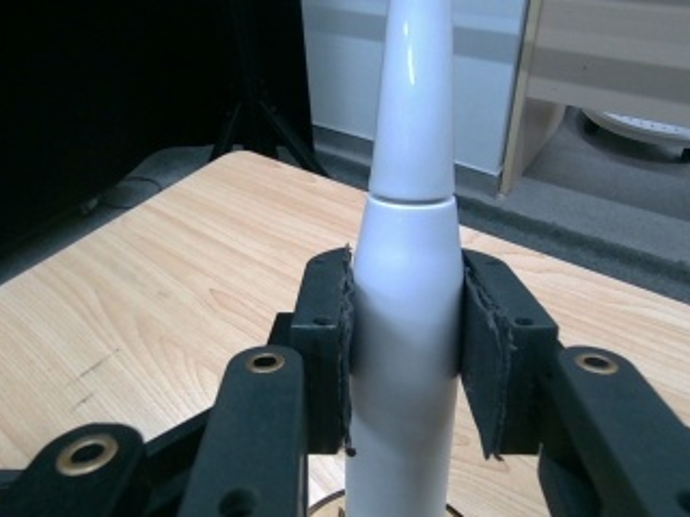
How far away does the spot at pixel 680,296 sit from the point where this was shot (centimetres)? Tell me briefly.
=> Seen from the camera, the spot at pixel 680,296 lies at a depth of 112.0cm.
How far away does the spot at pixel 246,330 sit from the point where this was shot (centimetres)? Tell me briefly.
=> Seen from the camera, the spot at pixel 246,330 lies at a depth of 34.9cm.
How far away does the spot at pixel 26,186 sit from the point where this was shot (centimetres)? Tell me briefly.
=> Seen from the camera, the spot at pixel 26,186 lies at a depth of 129.6cm.
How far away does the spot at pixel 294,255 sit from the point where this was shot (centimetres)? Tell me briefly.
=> Seen from the camera, the spot at pixel 294,255 lies at a depth of 41.0cm.
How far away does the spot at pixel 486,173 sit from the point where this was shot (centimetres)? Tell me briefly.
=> Seen from the camera, the spot at pixel 486,173 lies at a depth of 146.6cm.
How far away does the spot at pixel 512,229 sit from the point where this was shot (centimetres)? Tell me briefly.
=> Seen from the camera, the spot at pixel 512,229 lies at a depth of 135.8cm.
